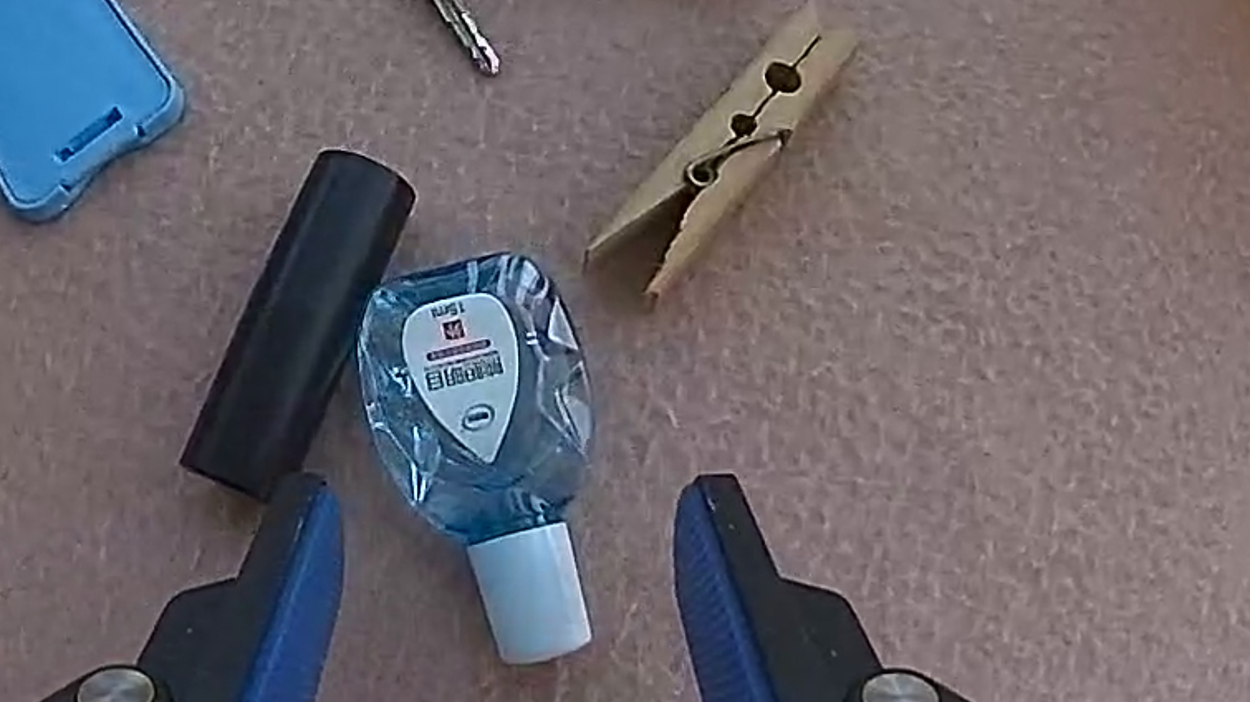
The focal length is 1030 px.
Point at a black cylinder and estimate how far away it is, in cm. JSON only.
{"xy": [302, 323], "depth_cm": 14.1}
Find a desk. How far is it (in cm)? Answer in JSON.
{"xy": [1078, 413], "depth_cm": 14.4}
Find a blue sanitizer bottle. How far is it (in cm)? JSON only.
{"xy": [477, 394], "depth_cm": 13.2}
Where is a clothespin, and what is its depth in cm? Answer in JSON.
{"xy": [724, 156], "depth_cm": 15.1}
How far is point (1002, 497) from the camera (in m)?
0.139
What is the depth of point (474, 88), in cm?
16.9
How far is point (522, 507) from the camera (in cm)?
13.0
